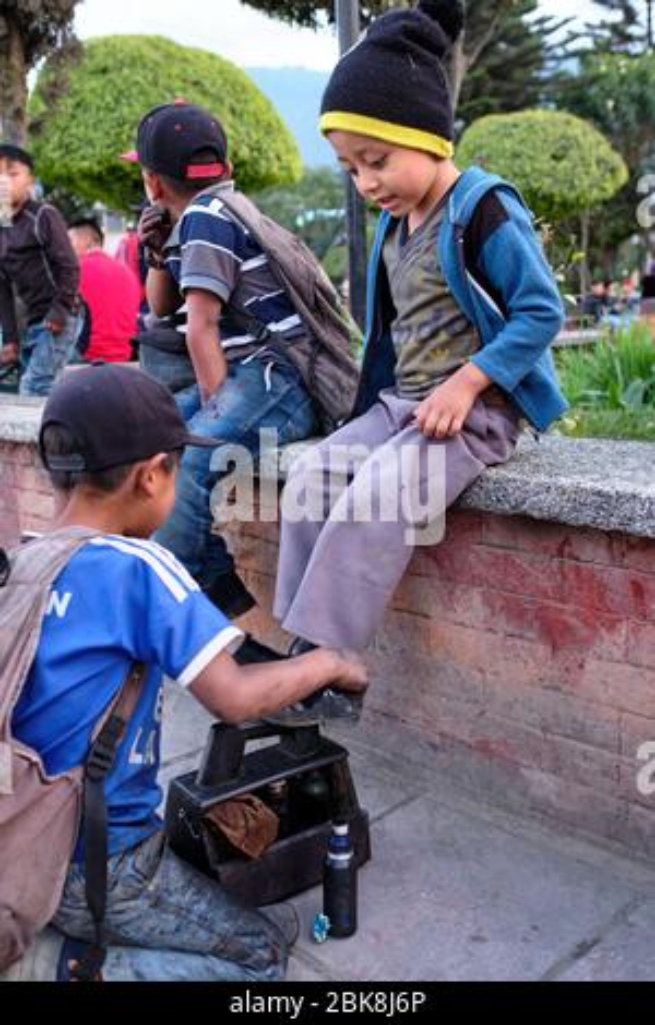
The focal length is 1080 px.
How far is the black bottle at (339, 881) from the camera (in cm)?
229.7
